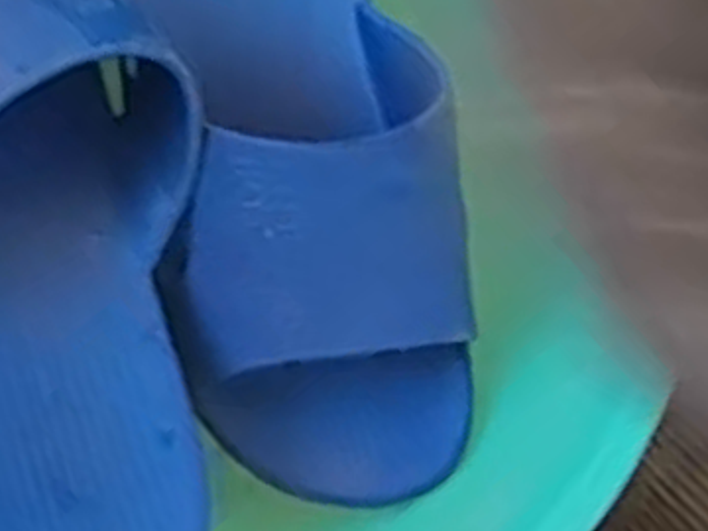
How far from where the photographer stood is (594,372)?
447 mm

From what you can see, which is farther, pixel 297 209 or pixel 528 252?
pixel 528 252

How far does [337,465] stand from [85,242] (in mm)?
119

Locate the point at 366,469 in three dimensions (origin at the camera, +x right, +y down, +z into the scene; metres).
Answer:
(0.004, 0.071, 0.464)

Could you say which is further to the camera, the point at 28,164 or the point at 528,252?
the point at 528,252

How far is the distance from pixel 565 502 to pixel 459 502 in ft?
0.135

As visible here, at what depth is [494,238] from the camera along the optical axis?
18.82 inches

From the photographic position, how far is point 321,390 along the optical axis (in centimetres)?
45.0

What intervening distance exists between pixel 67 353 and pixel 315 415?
93 millimetres

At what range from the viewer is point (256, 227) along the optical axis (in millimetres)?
421

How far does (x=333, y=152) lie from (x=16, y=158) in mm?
105

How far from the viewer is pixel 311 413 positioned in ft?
1.484

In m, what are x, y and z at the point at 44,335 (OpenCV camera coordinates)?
(-0.098, 0.022, 0.404)

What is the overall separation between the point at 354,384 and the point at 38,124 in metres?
0.140

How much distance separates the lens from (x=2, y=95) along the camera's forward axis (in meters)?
0.354

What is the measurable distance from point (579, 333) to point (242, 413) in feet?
0.389

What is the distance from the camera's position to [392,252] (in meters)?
0.426

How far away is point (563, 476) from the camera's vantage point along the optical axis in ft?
1.420

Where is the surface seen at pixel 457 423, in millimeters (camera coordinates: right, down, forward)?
(36, 56, 469)

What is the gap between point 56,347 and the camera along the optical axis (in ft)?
1.328
